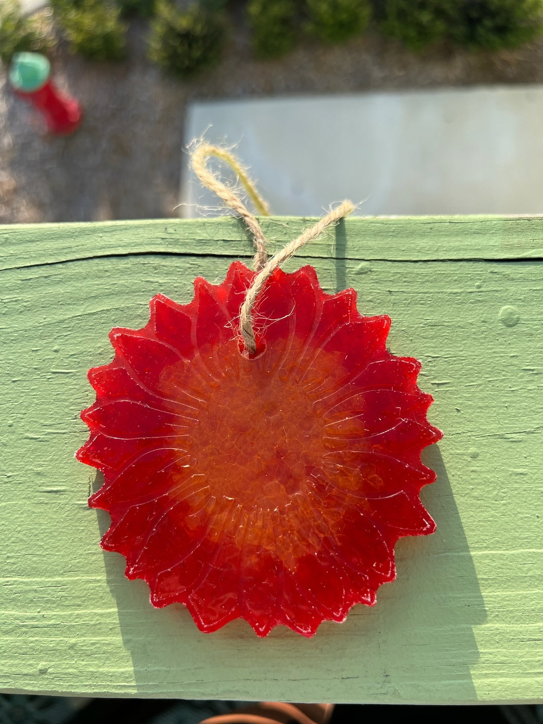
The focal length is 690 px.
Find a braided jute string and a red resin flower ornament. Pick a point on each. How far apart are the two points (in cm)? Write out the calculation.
Braided jute string: at (256, 228), depth: about 18.1 cm
Red resin flower ornament: at (259, 453), depth: about 16.4 cm
Gap across the image: about 5.7 cm
Depth gap = 18.1 - 16.4 = 1.7 cm
Total distance = sqrt(gap across the image^2 + depth gap^2) = sqrt(5.7^2 + 1.7^2) = 5.9 cm
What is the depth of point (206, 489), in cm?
16.4
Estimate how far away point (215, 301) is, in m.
0.170
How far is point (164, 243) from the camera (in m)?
0.191
